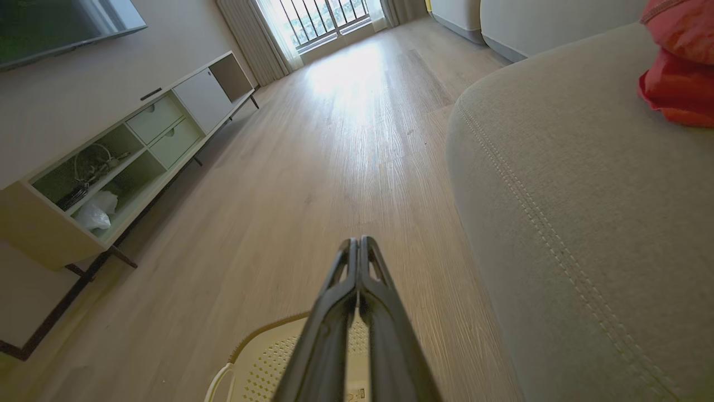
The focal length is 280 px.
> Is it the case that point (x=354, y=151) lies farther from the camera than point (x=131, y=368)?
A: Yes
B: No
A: Yes
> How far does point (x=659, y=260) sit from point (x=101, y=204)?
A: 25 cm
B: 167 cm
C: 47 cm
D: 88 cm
B: 167 cm
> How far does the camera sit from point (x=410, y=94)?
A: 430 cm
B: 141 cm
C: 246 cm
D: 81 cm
B: 141 cm
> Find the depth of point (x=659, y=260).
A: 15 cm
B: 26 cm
A: 15 cm
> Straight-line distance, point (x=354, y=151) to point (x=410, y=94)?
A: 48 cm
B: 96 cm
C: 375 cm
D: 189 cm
A: 48 cm
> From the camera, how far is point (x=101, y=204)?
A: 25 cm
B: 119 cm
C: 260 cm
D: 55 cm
B: 119 cm
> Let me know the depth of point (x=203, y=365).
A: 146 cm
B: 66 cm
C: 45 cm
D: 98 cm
B: 66 cm
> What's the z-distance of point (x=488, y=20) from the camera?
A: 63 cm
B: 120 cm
B: 120 cm
